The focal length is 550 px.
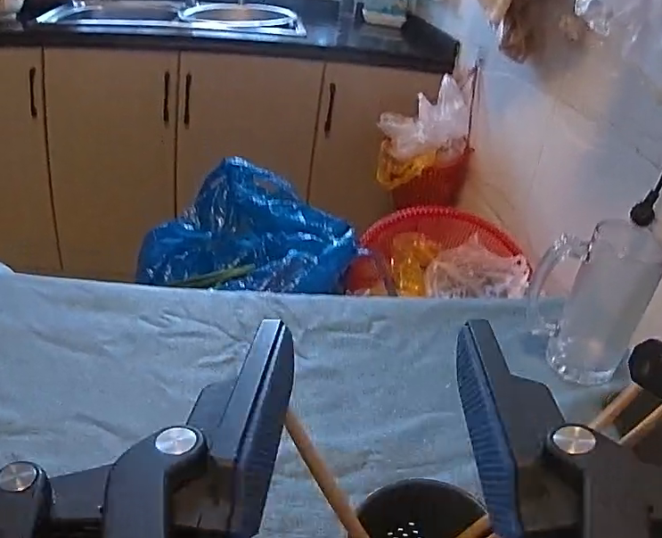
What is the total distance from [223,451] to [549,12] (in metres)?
0.986

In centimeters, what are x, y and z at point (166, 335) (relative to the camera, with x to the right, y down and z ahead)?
(-15.0, 6.3, 48.4)

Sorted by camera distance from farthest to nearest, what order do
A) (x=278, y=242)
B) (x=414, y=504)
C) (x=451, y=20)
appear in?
1. (x=451, y=20)
2. (x=278, y=242)
3. (x=414, y=504)

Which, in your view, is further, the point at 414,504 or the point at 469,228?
the point at 469,228

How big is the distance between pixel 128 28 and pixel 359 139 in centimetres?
67.3

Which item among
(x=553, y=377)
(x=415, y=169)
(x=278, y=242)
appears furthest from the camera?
(x=415, y=169)

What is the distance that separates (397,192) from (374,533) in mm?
1072

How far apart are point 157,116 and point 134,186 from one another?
0.690 ft

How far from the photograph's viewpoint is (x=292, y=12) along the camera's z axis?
1.549 m

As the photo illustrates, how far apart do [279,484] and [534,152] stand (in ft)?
2.658

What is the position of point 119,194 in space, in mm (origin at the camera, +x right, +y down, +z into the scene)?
(-575, -186, 1402)

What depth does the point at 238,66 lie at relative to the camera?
1.260m

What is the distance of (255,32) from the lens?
1.289 meters

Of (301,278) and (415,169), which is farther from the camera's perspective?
(415,169)

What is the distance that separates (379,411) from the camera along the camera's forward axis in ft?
1.473

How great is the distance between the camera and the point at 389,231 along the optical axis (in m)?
0.953

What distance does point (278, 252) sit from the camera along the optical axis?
0.761m

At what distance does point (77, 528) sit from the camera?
7.2 cm

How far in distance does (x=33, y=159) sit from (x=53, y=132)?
0.341 feet

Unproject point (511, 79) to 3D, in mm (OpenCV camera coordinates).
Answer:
(372, -385, 1039)

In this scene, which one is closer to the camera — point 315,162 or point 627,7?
point 627,7

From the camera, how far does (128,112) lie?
128.0 centimetres

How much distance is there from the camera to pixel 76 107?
1249 mm
